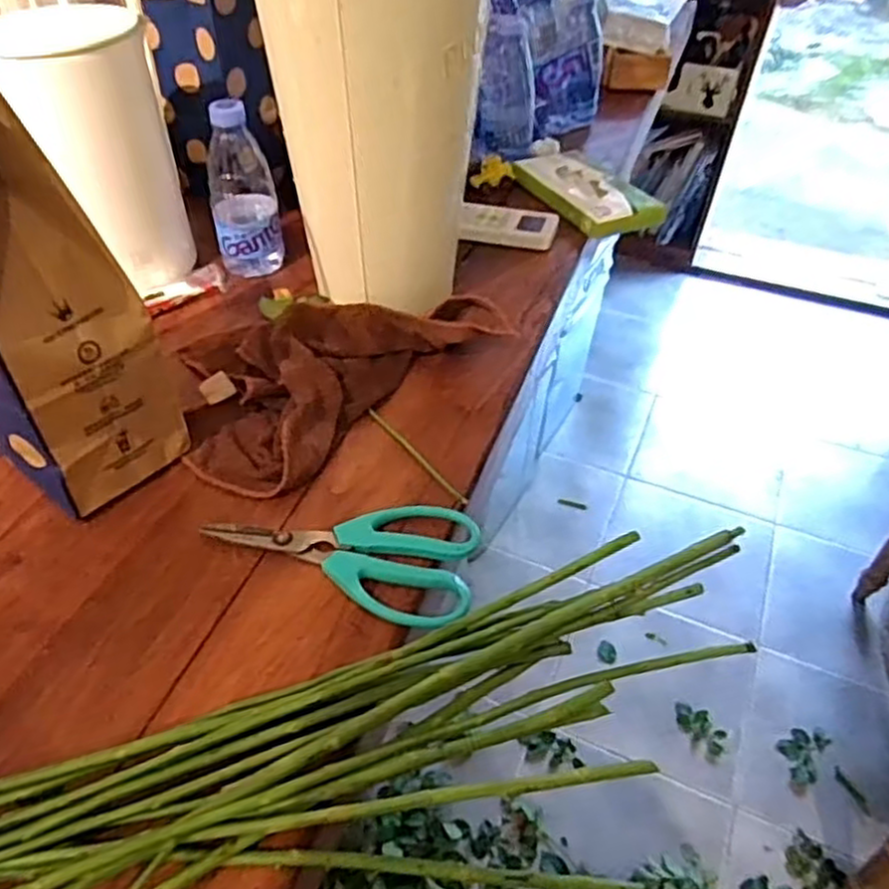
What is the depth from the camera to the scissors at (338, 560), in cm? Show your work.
Opposite edges: (203, 534), (481, 534)
Real span parallel to the image plane ≈ 18.1 cm
Span in the image = 481 − 203 = 278 px
Focal length ≈ 730 px
Distance = focal length × real span / span in the image = 730 × 18.1 / 278 = 47.5 cm
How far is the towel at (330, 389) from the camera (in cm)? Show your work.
Opposite edges: (182, 459), (508, 322)
Real span parallel to the image plane ≈ 29.8 cm
Span in the image = √((508 − 182)² + (459 − 322)²) = 354 px
Distance = focal length × real span / span in the image = 730 × 29.8 / 354 = 61.5 cm
